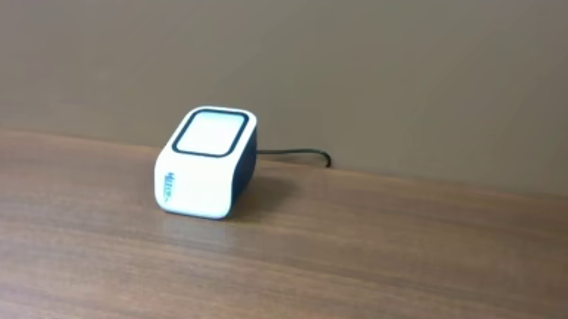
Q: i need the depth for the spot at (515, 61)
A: 20.9 in.
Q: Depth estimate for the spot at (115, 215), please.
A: 20.5 in.
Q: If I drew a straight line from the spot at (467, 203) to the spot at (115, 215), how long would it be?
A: 15.7 in.
